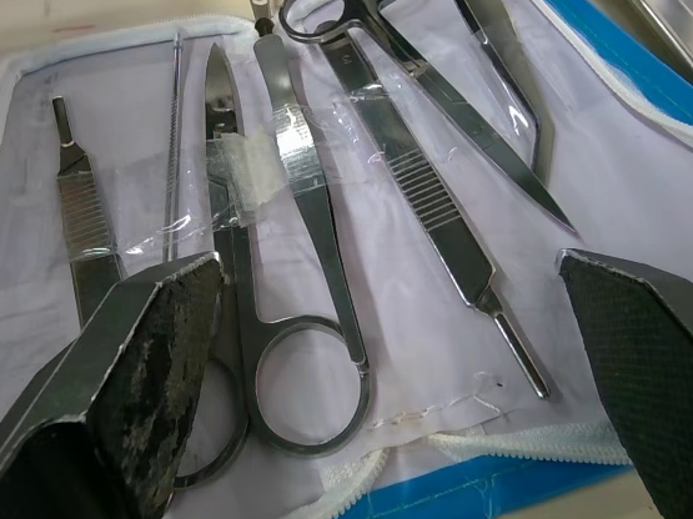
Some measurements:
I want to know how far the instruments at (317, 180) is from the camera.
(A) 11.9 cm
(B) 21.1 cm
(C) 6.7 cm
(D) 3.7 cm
A
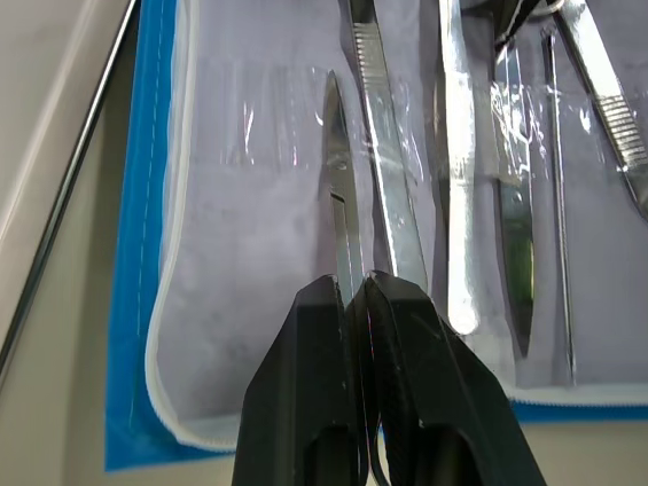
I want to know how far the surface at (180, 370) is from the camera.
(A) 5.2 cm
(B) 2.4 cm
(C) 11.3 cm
C
